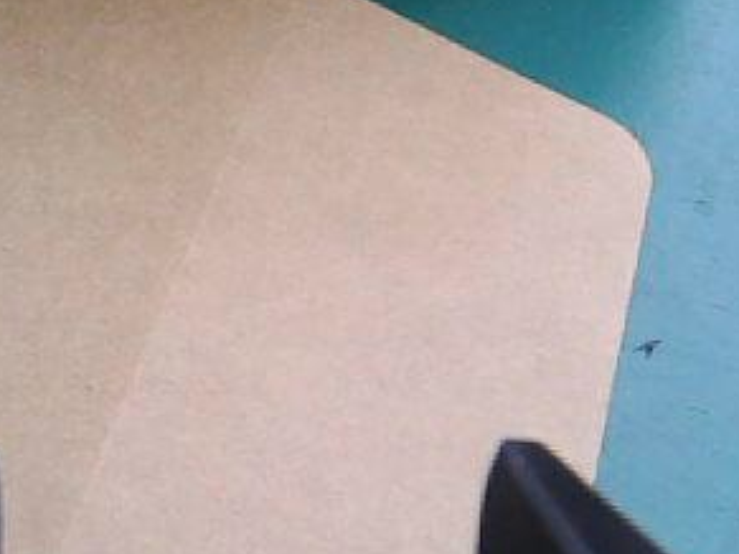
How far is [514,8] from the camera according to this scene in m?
0.338

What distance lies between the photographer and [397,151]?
0.312m

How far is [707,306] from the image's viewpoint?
29.4 cm

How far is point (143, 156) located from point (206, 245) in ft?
0.102

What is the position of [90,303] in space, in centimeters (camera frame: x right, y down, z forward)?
(-6.4, 0.6, 28.5)

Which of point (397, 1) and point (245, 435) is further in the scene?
point (397, 1)

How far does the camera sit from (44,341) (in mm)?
279

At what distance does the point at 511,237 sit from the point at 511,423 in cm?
4.7

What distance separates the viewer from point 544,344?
0.942 ft

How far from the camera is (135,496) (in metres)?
0.263

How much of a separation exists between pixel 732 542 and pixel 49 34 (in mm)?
204

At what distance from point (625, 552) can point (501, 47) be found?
0.244 m

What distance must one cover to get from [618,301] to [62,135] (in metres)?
0.140

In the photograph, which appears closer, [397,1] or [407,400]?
[407,400]

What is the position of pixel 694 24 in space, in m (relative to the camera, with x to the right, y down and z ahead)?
(0.084, -0.066, 0.338)

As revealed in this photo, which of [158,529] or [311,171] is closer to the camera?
[158,529]

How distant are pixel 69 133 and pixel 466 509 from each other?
13.4 centimetres

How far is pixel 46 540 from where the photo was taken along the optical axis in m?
0.257

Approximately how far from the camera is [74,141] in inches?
12.13

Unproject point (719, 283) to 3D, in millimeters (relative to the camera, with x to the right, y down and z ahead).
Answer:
(79, 1, 298)

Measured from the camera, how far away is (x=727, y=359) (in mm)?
288
